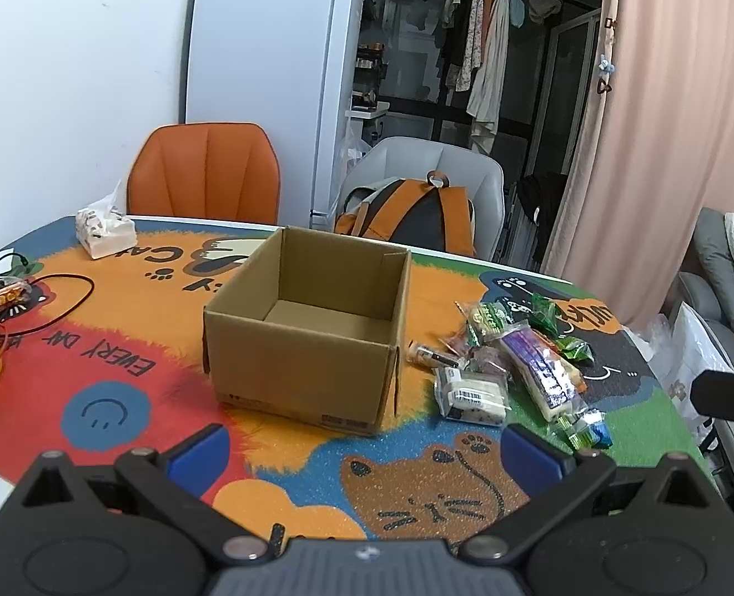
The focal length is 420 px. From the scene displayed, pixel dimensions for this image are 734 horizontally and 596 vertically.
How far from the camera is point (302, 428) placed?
34.4 cm

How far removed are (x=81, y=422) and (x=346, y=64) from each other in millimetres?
1287

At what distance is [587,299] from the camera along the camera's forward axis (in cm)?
68.2

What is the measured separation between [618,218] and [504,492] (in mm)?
1805

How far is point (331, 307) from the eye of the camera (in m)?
0.510

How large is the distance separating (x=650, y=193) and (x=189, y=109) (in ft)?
6.478

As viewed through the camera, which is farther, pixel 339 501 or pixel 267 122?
pixel 267 122

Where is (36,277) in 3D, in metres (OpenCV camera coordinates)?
(-0.534, -0.045, 0.514)

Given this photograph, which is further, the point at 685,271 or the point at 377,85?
the point at 377,85

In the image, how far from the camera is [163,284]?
1.754ft

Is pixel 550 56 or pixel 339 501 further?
pixel 550 56

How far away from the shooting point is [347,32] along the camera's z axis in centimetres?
111.6

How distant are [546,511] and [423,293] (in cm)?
54.5

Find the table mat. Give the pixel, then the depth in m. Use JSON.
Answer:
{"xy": [282, 448], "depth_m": 0.321}

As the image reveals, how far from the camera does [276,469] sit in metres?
0.300

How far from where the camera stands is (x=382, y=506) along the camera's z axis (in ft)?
0.927

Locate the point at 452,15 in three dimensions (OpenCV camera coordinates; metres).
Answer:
(0.554, -1.877, 2.223)

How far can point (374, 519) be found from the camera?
0.271 meters
